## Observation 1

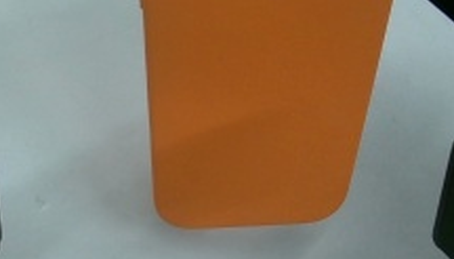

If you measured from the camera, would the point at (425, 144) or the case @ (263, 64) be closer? The case @ (263, 64).
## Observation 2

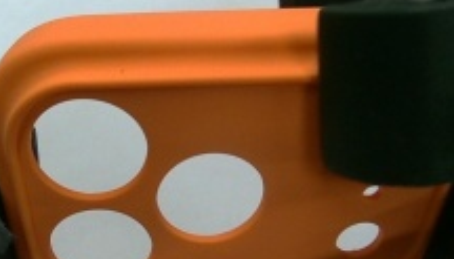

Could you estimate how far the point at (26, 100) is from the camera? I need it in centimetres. 5.8 cm.
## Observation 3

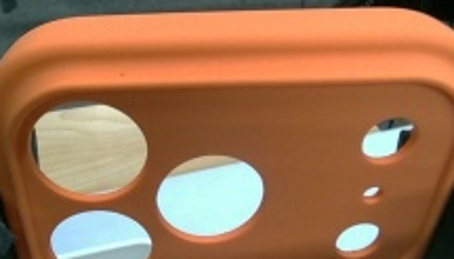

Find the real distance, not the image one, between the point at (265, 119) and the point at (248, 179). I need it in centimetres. 32.7 cm.
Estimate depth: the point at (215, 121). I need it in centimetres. 6.9 cm.
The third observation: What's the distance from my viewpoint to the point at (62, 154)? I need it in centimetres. 38.1 cm.
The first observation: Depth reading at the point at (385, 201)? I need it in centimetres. 27.5 cm.
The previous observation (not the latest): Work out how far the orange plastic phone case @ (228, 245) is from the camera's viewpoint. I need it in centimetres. 7.6 cm.
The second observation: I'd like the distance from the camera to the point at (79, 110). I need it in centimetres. 26.3 cm.
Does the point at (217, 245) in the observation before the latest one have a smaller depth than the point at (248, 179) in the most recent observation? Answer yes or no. Yes.
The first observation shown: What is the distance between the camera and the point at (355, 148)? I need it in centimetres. 16.9 cm.
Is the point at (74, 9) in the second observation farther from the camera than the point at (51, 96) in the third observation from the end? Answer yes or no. Yes.
